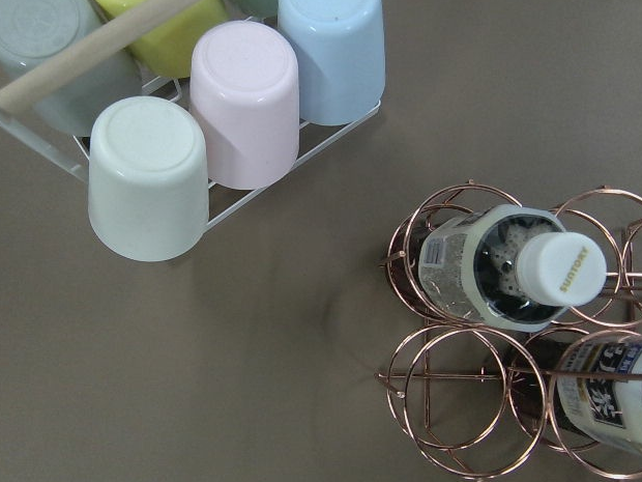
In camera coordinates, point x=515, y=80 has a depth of 43 cm.
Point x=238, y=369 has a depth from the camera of 39 cm.
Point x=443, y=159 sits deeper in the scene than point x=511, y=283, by 20 cm.
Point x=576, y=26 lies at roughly 44 cm from the camera.
